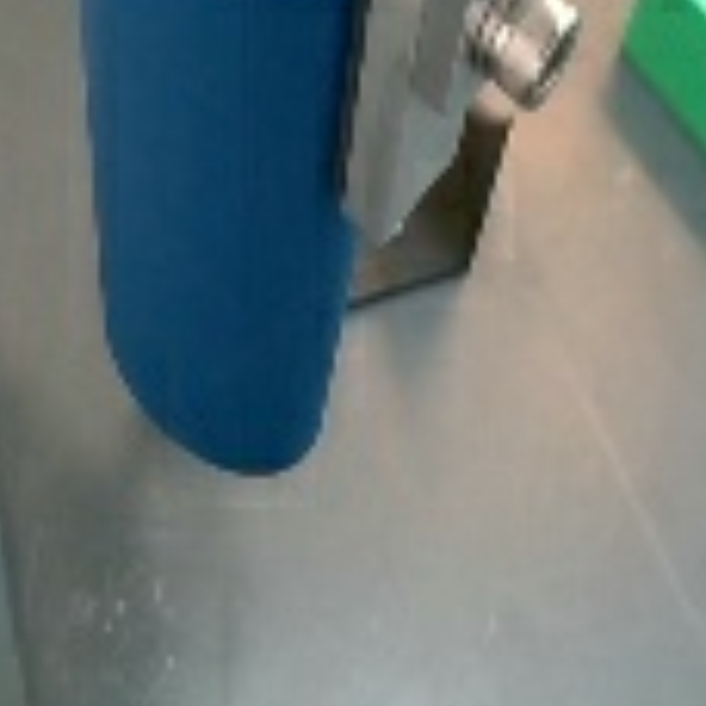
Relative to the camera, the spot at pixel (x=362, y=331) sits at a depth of 17.2 inches.
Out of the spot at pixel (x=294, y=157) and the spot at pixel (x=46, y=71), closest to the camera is the spot at pixel (x=294, y=157).
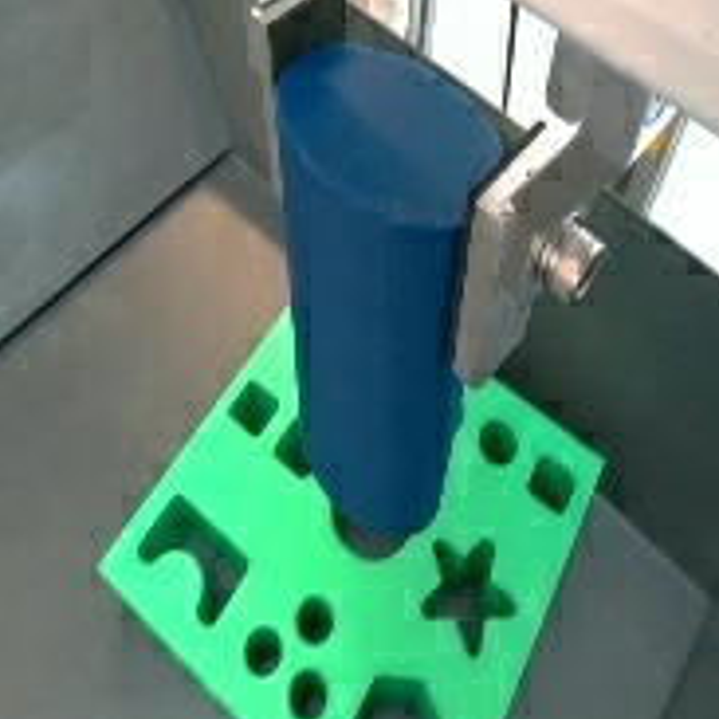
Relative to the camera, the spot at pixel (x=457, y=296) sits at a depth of 5.0 inches.
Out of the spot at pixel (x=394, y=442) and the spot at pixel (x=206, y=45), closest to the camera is the spot at pixel (x=394, y=442).
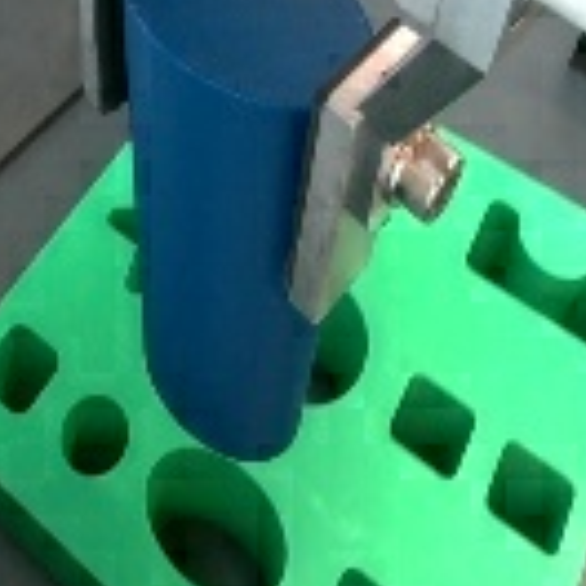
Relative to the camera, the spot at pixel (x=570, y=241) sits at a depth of 13.2 inches.
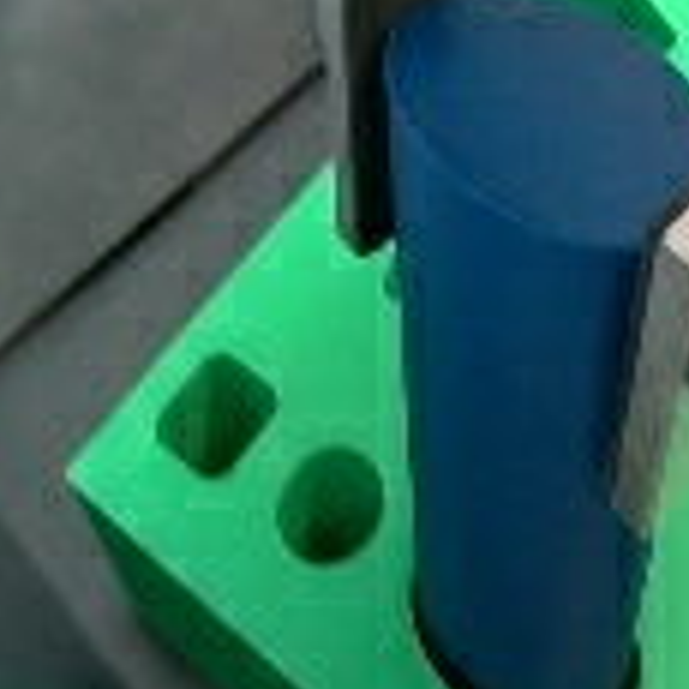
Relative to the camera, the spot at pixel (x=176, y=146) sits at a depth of 14.7 inches.
